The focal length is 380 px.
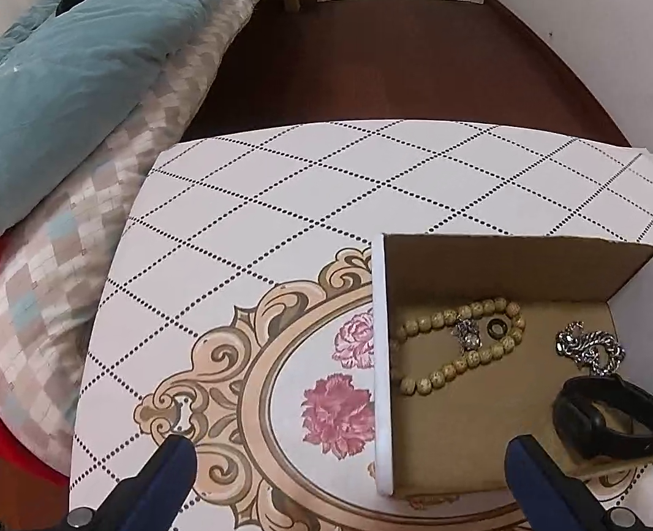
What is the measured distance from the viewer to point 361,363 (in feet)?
0.719

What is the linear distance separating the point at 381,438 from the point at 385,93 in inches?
46.71

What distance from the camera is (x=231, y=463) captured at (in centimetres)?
19.4

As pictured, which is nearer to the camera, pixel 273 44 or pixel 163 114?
pixel 163 114

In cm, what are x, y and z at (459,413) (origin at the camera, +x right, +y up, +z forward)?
(7.6, -8.3, 19.3)

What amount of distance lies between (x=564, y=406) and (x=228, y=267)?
0.782ft

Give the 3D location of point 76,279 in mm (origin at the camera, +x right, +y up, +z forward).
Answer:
(-234, -3, 295)

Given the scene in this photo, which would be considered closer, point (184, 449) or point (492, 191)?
point (184, 449)

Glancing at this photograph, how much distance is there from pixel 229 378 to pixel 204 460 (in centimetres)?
5.4

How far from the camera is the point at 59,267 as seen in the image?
0.283m

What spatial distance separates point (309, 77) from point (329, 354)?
4.060 ft

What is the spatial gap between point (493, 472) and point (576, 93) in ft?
4.770

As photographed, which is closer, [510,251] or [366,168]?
[510,251]

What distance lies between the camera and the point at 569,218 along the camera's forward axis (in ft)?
0.862

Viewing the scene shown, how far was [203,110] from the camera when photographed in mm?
1187

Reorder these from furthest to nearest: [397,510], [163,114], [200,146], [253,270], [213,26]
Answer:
1. [213,26]
2. [163,114]
3. [200,146]
4. [253,270]
5. [397,510]

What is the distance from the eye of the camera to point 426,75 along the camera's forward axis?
118.1 cm

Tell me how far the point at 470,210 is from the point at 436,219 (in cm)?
3.0

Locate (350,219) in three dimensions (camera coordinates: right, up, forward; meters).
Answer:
(0.018, 0.034, 0.279)

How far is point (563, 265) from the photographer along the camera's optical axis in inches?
7.43

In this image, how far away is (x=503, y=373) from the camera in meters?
0.202

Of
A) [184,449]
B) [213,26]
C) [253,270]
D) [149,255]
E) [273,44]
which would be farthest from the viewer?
[273,44]

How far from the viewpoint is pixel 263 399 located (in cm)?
21.4
